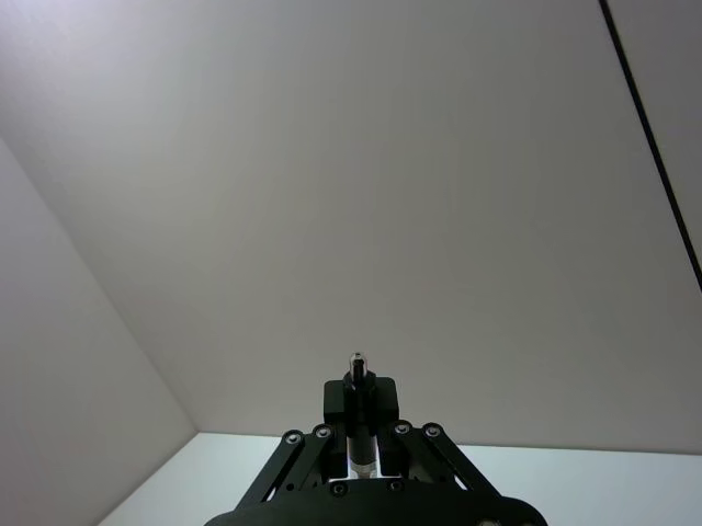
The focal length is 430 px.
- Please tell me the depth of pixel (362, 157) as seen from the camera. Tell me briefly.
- The image puts pixel (362, 157) at a depth of 52.8 centimeters.
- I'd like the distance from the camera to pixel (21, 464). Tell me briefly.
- The range from the camera to pixel (21, 464) is 70.4 centimeters.
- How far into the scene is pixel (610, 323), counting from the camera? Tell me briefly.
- Pixel (610, 323) lies at roughly 45.2 centimeters from the camera.
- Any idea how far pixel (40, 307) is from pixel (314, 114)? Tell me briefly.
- The estimated distance from pixel (314, 114) to pixel (40, 307) is 63.1 centimeters.
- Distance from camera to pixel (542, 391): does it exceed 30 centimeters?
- Yes.
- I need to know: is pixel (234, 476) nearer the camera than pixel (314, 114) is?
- No.
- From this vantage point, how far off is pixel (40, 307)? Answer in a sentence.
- In this image, the depth of pixel (40, 307) is roughly 77.3 centimeters.
